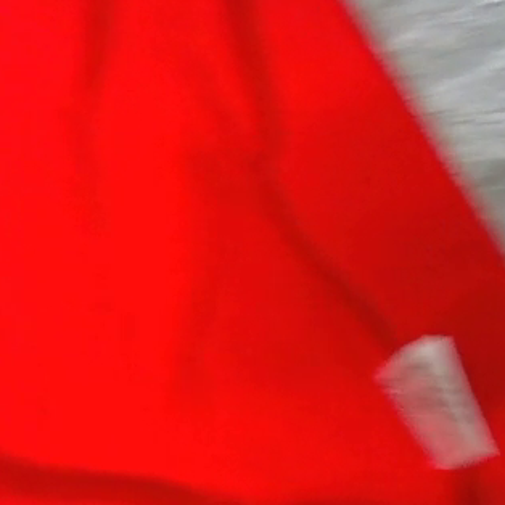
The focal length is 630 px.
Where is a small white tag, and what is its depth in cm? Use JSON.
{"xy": [439, 399], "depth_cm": 17.6}
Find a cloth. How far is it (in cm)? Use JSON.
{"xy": [76, 253], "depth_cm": 22.1}
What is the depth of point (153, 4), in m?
0.227
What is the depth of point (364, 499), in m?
0.177
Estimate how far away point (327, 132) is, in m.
0.200
